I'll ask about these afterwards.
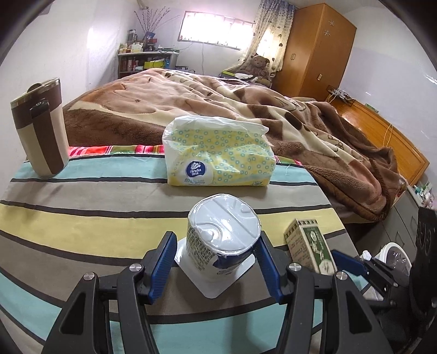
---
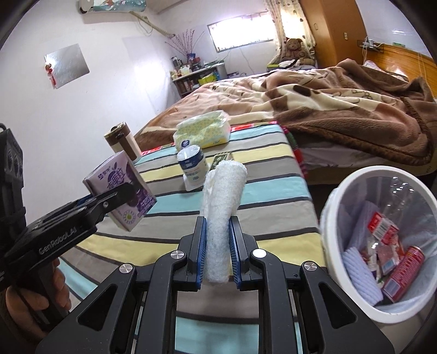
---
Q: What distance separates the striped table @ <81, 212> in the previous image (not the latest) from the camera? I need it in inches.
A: 5.5
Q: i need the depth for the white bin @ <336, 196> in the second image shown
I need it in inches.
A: 7.1
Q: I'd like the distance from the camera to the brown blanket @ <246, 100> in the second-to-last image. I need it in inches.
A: 26.3
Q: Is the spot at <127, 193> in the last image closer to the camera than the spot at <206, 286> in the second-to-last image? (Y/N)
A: N.
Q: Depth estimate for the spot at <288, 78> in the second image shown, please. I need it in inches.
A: 26.4
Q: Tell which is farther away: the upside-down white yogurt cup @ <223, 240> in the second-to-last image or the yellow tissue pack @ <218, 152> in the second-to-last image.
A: yellow tissue pack
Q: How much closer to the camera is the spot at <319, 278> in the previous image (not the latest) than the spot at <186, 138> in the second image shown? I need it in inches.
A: 13.7
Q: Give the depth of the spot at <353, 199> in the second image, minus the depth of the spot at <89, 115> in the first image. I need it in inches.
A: -4.0
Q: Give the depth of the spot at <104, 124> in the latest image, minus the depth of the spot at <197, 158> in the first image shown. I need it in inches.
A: 40.6
